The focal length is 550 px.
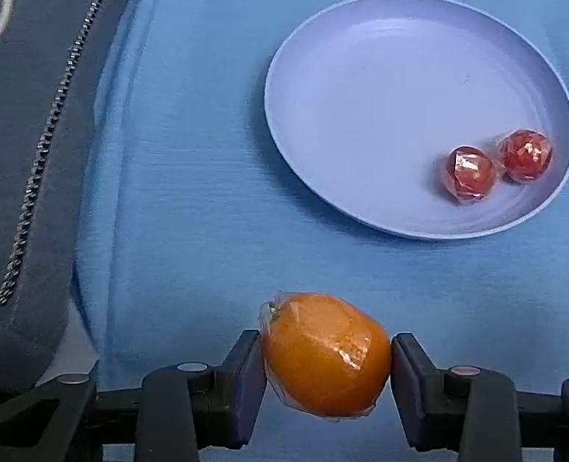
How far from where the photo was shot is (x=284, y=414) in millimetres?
265

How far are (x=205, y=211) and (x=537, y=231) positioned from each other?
7.71 inches

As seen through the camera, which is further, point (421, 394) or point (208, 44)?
point (208, 44)

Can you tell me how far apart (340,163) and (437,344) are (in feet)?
0.394

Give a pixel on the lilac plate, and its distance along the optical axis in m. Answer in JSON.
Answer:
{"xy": [363, 88], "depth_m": 0.348}

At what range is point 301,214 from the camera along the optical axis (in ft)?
1.022

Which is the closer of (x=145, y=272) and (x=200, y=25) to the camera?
(x=145, y=272)

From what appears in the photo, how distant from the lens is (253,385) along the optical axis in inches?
4.44

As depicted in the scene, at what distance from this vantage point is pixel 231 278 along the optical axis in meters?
0.297

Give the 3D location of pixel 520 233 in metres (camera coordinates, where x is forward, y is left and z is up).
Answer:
(0.297, -0.137, -0.002)

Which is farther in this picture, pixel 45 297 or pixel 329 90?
pixel 329 90

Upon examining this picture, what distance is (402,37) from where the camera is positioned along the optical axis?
36.6 cm

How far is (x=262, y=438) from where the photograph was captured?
26.1 cm

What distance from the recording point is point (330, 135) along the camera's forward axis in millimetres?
330

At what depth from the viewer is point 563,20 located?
0.382 m

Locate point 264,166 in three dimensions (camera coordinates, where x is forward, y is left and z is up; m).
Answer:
(0.327, 0.012, 0.039)

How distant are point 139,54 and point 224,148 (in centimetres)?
10.5

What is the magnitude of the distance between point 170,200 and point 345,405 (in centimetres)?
21.5
